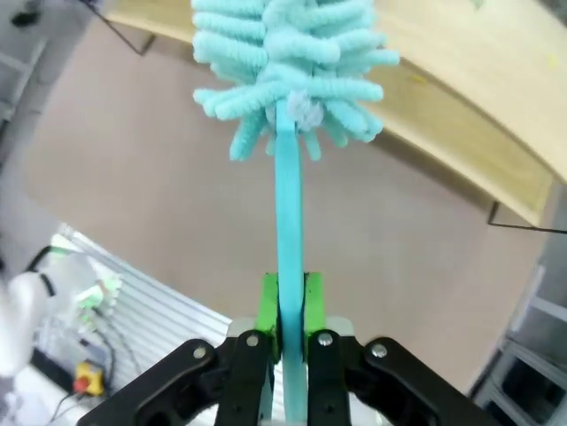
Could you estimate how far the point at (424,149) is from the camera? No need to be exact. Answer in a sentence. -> I'd estimate 0.41 m.
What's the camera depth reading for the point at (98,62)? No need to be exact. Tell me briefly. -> Approximately 0.58 m.
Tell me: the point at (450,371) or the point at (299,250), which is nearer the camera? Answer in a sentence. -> The point at (299,250) is closest.
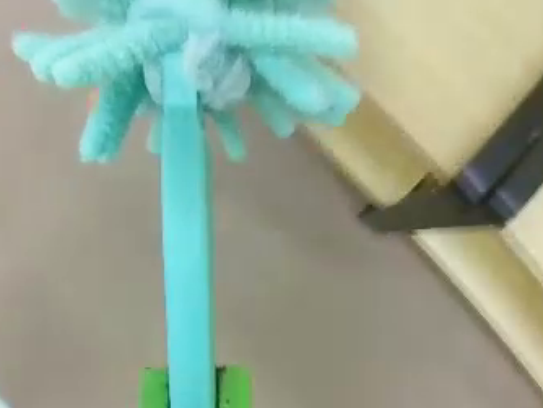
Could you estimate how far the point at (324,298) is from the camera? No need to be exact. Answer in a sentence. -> I'd estimate 0.55 m.
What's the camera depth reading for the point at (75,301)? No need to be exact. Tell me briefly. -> Approximately 0.56 m.
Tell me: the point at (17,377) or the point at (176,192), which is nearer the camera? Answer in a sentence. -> The point at (176,192) is closest.
